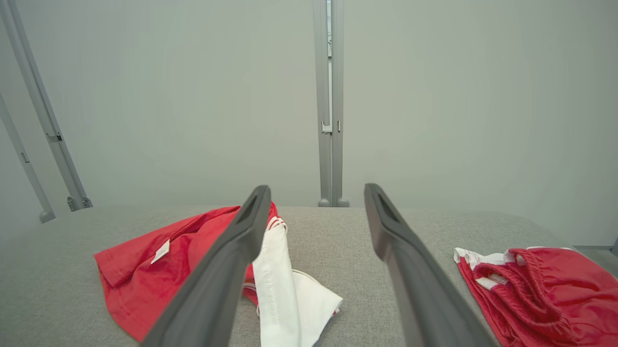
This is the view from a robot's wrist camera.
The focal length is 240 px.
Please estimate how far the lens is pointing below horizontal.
20 deg
